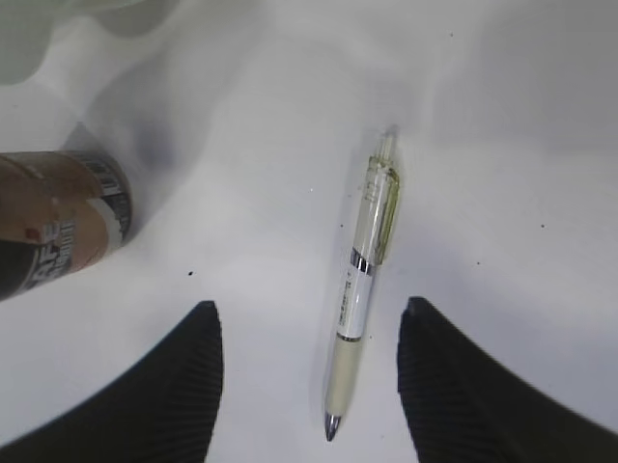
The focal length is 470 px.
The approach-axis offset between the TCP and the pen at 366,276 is 8.4 centimetres.
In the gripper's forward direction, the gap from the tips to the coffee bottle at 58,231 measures 6.9 centimetres.
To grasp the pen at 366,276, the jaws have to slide right.
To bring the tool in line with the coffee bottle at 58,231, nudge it left.
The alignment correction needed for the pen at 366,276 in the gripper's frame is 2.9 centimetres right and 4.3 centimetres down.
